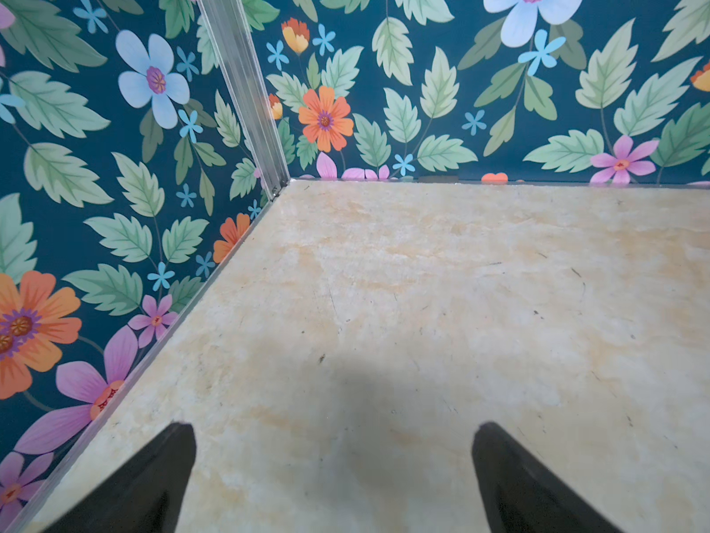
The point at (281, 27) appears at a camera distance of 381 mm.
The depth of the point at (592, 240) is 307 mm.
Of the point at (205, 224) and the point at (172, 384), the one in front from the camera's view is the point at (172, 384).
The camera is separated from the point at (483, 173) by 416 mm.
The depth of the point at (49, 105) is 238 mm.
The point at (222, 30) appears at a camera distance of 370 mm.
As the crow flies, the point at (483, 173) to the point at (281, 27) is 321 mm.
